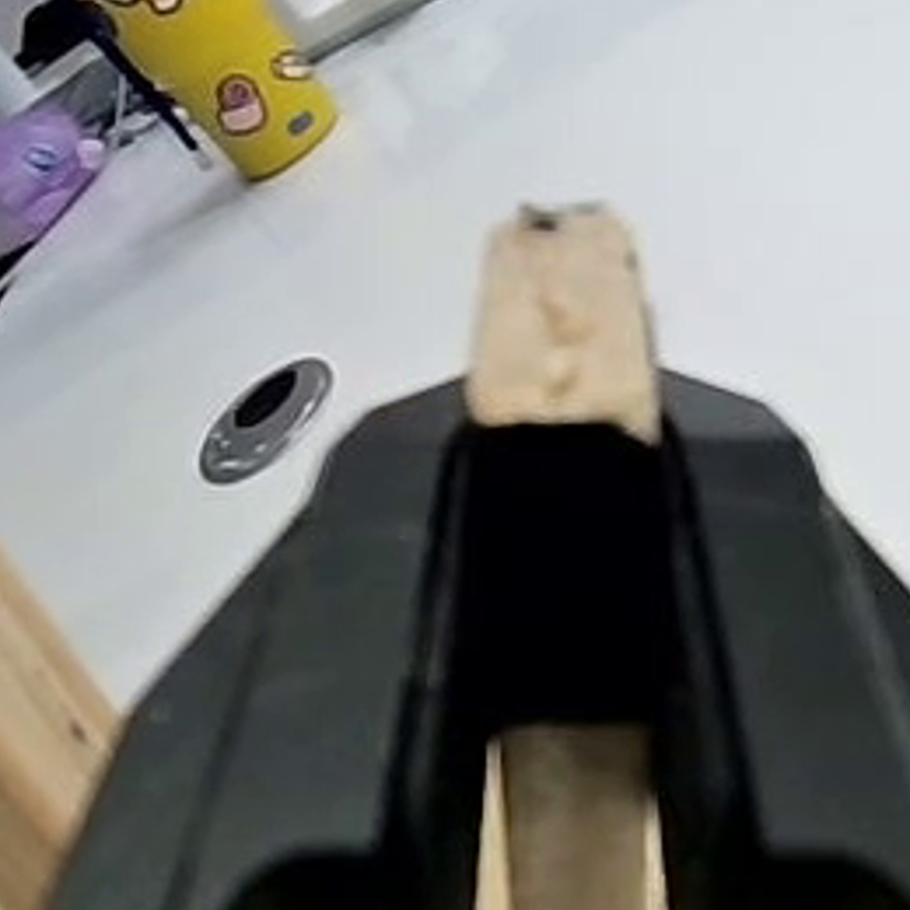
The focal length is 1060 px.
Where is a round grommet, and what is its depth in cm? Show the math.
Position in the image: (257, 428)
Endpoints: (206, 479), (325, 360)
Span in pixels = √((325 − 206)² + (479 − 360)²) = 168 px
Actual span ≈ 5.9 cm
Distance = focal length × actual span ÷ span in pixels = 1060 × 5.9 ÷ 168 = 37.2 cm
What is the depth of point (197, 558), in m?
0.337
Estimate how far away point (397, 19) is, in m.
0.699
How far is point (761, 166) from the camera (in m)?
0.325
